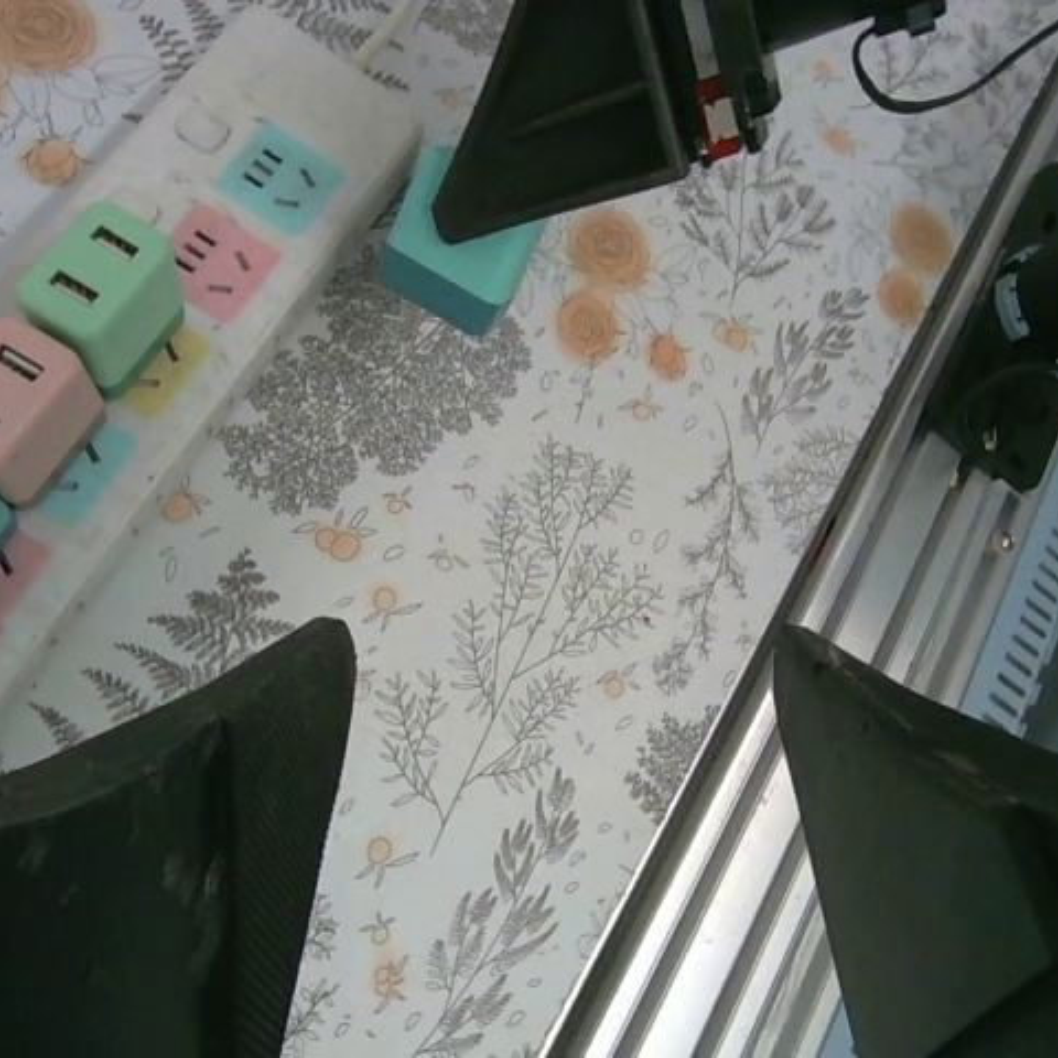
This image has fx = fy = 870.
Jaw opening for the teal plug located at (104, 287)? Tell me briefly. The teal plug located at (104, 287): about 1.6 inches.
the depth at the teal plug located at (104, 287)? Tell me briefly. Roughly 9.3 inches from the viewpoint.
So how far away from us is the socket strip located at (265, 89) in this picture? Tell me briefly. 12.4 inches or so.
